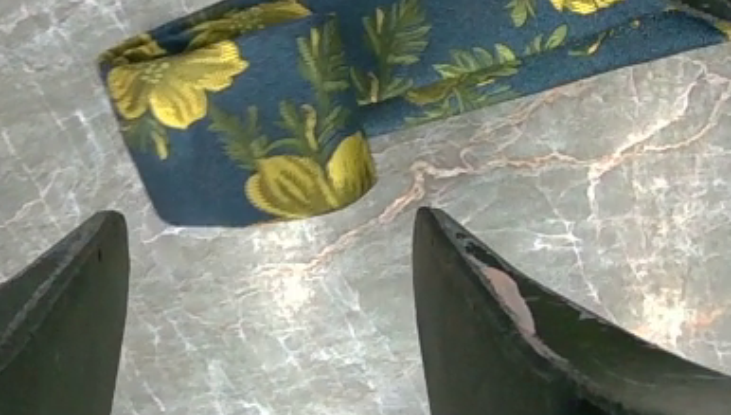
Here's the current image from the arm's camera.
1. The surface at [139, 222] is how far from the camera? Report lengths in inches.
About 9.9 in from the camera.
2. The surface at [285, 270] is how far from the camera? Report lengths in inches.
About 10.0 in from the camera.
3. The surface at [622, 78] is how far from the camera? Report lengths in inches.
About 8.9 in from the camera.
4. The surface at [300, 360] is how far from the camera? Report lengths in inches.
About 10.4 in from the camera.
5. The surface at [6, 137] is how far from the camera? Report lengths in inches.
About 9.7 in from the camera.
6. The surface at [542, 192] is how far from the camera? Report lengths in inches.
About 9.4 in from the camera.
